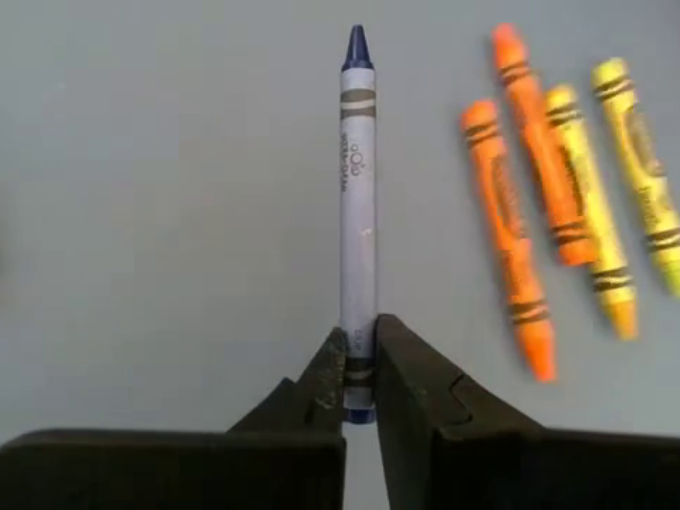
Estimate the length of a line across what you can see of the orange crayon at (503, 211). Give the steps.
Physical size ≈ 9.7 cm
Opposite edges: (475, 102), (547, 381)
Size in pixels = √((547 - 475)² + (381 - 102)²) = 288 px
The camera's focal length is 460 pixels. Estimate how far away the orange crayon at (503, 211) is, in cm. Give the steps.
Depth = focal length · physical size / size in pixels = 460 · 9.7 / 288 = 15.5 cm
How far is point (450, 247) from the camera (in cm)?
14.6
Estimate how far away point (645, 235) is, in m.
0.170
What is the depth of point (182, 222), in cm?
12.5
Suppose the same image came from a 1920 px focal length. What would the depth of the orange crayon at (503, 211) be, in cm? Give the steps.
Depth = focal length · physical size / size in pixels = 1920 · 9.7 / 288 = 64.7 cm
